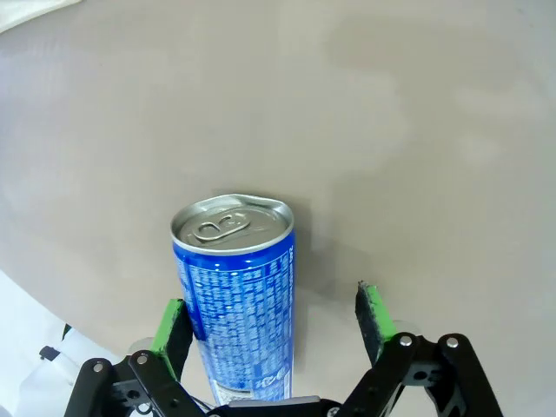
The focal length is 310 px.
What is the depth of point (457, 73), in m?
0.101
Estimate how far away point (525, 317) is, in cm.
13.3
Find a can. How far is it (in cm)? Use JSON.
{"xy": [234, 239], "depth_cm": 12.1}
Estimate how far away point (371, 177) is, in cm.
13.3
